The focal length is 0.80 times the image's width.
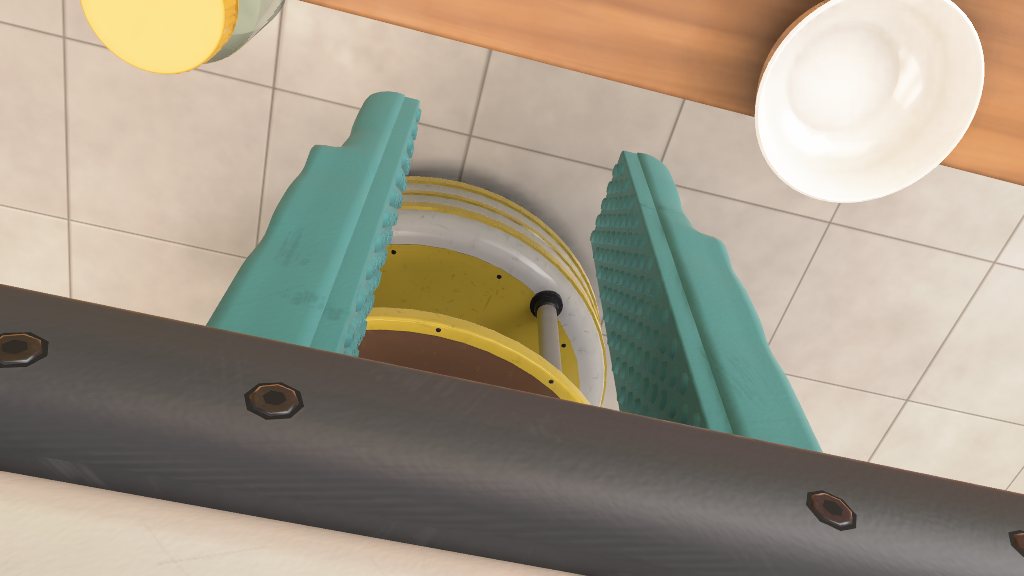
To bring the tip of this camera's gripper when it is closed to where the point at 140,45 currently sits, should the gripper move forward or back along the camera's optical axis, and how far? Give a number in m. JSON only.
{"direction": "forward", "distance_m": 0.171}

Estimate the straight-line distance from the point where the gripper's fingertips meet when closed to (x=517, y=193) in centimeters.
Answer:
112.9

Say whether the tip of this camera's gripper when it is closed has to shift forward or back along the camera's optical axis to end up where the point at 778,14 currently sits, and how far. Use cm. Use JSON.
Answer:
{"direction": "forward", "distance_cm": 26.3}

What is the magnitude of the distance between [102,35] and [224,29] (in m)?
0.053

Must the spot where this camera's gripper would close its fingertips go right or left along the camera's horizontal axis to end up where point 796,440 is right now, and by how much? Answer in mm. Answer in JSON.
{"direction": "right", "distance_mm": 36}

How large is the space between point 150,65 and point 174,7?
0.096 ft

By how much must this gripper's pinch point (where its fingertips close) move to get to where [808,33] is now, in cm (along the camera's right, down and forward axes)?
(16.1, -11.2, 25.8)

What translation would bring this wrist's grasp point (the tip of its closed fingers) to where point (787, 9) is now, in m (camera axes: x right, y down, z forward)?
(0.150, -0.126, 0.261)

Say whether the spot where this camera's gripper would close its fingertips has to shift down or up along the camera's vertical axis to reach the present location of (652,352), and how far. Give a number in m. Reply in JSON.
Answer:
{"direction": "down", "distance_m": 0.036}

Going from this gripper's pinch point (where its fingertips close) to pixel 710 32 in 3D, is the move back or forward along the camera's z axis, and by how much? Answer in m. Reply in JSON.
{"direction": "forward", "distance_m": 0.268}

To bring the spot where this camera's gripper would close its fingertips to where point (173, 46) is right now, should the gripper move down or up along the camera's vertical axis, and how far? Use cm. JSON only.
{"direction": "up", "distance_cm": 7.9}

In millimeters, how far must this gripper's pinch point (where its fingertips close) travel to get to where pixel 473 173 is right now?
1117

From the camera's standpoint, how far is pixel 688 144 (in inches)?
49.75

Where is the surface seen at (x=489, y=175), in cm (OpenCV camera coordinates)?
(-3.5, -17.7, 129.1)

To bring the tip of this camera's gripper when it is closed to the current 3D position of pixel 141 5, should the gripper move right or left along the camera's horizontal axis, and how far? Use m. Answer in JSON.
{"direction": "left", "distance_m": 0.156}

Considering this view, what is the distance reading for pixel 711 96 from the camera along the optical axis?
470 millimetres

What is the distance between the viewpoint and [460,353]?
0.926 metres

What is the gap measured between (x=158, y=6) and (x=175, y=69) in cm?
2.7

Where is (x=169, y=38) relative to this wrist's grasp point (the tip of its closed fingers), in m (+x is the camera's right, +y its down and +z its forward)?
(-0.147, -0.082, 0.170)

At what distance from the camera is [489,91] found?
1.222 metres
